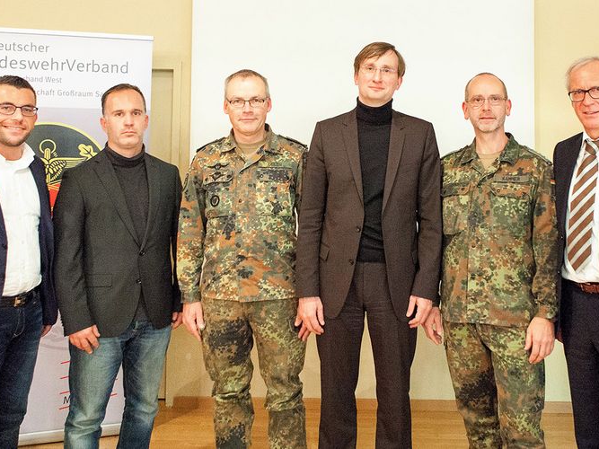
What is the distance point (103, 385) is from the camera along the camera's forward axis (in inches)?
85.5

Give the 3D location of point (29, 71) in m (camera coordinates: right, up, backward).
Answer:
(-1.53, 0.87, -3.03)

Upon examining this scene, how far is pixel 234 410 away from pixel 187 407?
157cm

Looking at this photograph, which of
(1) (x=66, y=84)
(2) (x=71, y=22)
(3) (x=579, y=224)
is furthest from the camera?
(2) (x=71, y=22)

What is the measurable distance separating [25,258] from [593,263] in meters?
2.18

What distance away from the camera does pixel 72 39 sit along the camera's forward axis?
3.06m

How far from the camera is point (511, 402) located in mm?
2031

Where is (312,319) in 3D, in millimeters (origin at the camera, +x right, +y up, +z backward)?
(50, -375, -2115)

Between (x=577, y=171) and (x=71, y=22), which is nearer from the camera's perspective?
(x=577, y=171)

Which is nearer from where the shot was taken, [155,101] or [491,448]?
[491,448]

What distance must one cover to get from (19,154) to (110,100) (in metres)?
0.43

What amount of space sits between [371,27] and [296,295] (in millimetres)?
2151

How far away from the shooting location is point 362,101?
7.19 feet

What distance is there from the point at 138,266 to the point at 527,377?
1.59 metres

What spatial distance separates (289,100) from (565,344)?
2.25m

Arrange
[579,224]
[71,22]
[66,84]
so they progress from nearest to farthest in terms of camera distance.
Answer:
[579,224] < [66,84] < [71,22]

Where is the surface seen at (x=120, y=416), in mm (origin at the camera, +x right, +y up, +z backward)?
(-1055, -1132, -3163)

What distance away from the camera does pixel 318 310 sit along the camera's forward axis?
2.12 meters

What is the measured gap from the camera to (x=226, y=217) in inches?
87.8

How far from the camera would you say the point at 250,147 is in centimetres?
230

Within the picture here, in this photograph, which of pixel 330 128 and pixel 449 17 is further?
pixel 449 17

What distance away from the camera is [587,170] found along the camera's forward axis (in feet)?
6.79

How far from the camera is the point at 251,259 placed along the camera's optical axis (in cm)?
218
